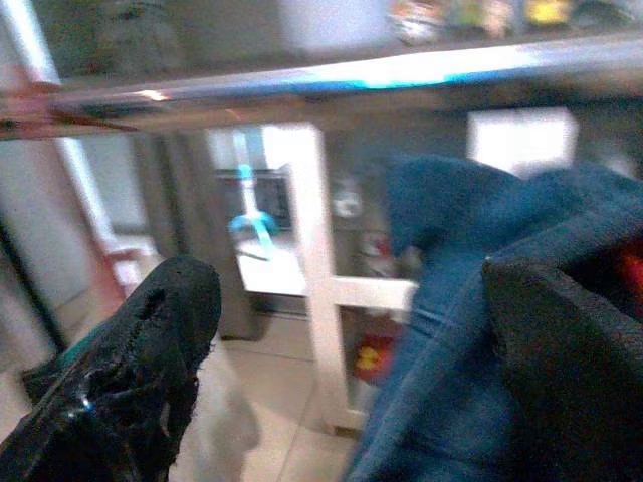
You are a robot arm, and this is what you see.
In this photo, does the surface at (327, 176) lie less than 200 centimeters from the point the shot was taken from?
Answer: yes
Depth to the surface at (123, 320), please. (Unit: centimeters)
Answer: 6.9
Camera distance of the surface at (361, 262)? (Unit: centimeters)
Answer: 85.9
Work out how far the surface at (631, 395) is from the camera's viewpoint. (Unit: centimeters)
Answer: 6.1
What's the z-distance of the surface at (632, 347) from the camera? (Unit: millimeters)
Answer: 62
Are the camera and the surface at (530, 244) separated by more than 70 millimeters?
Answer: yes
